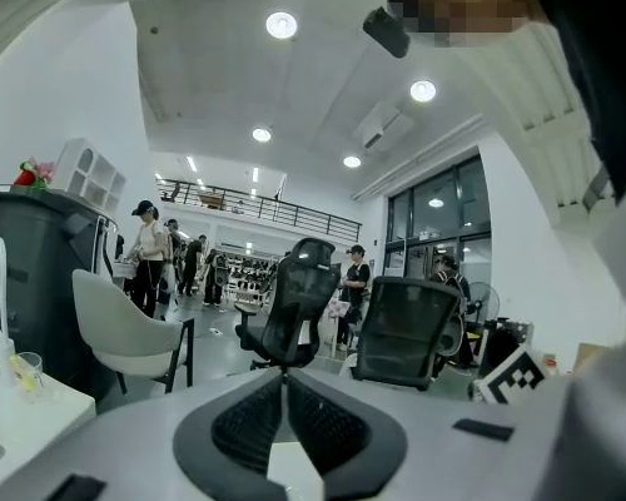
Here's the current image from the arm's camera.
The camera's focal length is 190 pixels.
Operator: By what amount is pixel column 243, row 104 deeper than pixel column 284, row 287? Reply in plain English.
Robot: Looks like 343cm.
Operator: Which is farther away in this picture, pixel column 323, row 110 or pixel column 147, row 236? Reply in plain English.
Robot: Pixel column 323, row 110 sits farther back.
Operator: How far off is pixel column 301, row 127 from whoever took this picture? Reply in plain English.
Robot: Pixel column 301, row 127 sits about 532cm away.
Operator: Is pixel column 441, row 214 less than 300cm from the camera?
Robot: No.
Operator: I want to know how far pixel column 243, row 104 is from pixel column 284, row 287. Reply in plain English.
Robot: I get 579cm.
